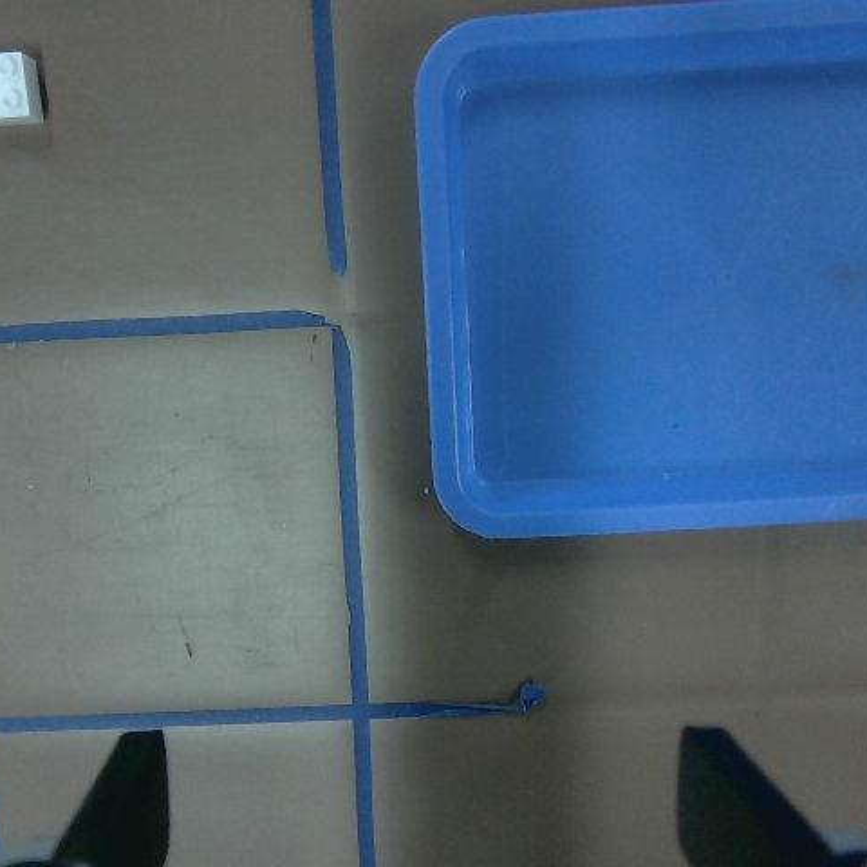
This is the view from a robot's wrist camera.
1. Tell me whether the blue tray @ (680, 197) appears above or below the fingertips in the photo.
In the photo, the blue tray @ (680, 197) is above the fingertips.
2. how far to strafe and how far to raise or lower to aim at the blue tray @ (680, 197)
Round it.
That's 16 centimetres to the right and 15 centimetres up.
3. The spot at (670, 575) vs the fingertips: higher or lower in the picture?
The spot at (670, 575) is higher in the picture.
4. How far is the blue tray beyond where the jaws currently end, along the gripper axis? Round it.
31 centimetres forward.
